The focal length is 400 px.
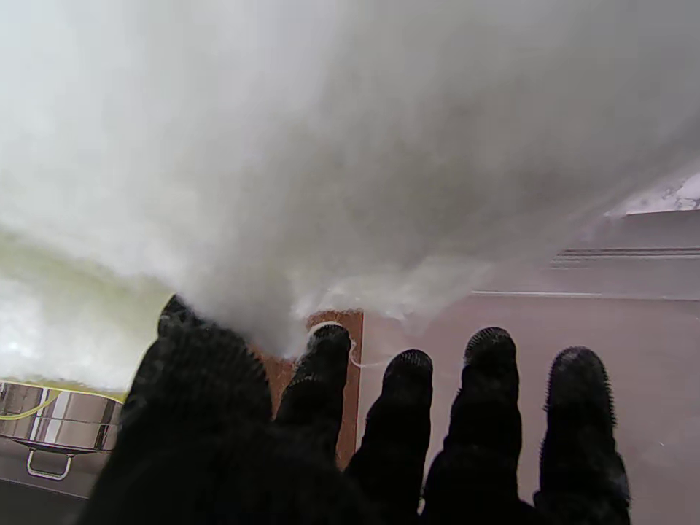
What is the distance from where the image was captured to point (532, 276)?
1.493 feet

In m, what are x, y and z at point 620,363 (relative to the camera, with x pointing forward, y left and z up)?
(0.409, -0.294, -0.109)

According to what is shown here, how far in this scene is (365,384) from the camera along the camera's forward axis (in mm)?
467

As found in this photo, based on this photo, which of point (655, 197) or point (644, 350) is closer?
point (655, 197)

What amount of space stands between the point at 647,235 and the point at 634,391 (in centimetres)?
17.2

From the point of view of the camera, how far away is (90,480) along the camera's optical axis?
1.729 ft

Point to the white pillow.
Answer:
(206, 146)

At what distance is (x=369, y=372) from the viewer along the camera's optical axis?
47.0 centimetres

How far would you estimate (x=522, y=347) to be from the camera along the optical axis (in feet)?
1.432

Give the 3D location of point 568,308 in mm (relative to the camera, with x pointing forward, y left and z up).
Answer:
(438, -249, -53)

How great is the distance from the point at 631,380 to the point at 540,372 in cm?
9.2

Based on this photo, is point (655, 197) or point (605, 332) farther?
point (605, 332)

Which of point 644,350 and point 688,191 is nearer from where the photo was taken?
point 688,191

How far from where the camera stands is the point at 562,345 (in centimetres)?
42.9

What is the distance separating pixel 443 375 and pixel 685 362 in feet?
0.832

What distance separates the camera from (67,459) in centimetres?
54.9

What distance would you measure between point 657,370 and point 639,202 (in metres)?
0.185

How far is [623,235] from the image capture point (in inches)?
17.07
